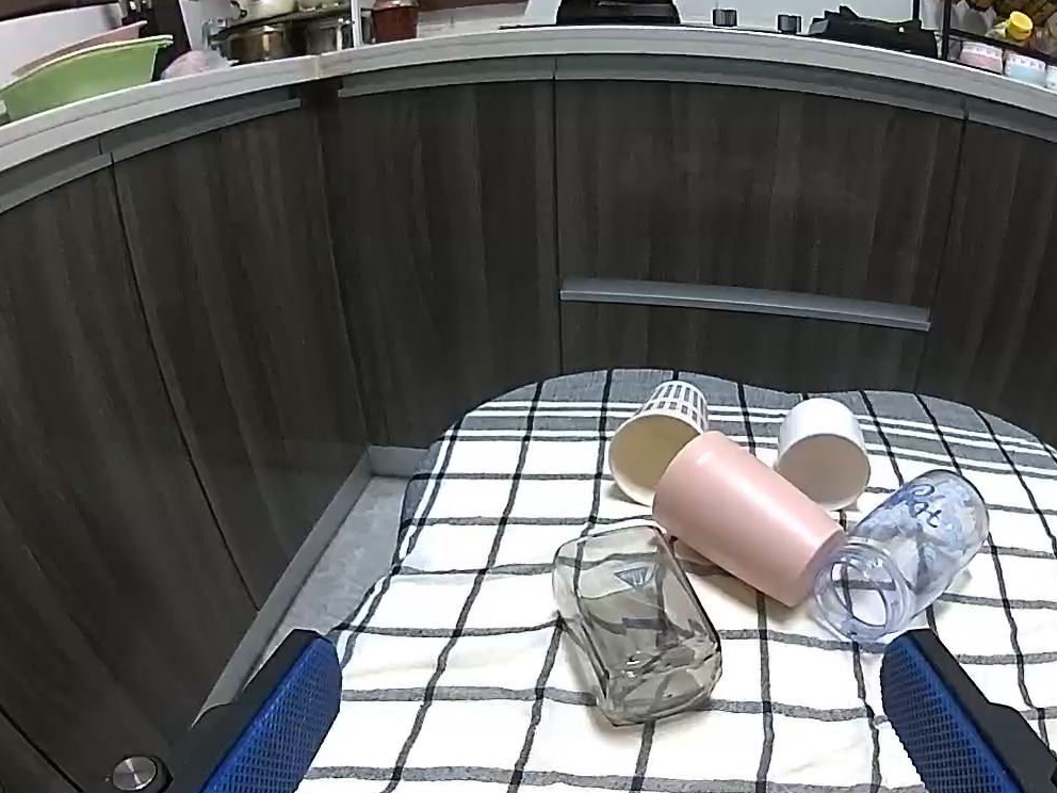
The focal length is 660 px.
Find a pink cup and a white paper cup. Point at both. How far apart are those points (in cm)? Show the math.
Pink cup: at (721, 498), depth ≈ 38.8 cm
White paper cup: at (822, 454), depth ≈ 43.9 cm
Offset in the image plane ≈ 8.4 cm
Depth offset = 43.9 - 38.8 = 5.1 cm
Distance = sqrt(offset in the image plane^2 + depth offset^2) = sqrt(8.4^2 + 5.1^2) = 9.8 cm
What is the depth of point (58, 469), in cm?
46.9
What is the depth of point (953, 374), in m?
0.991
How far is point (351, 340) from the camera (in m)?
1.100
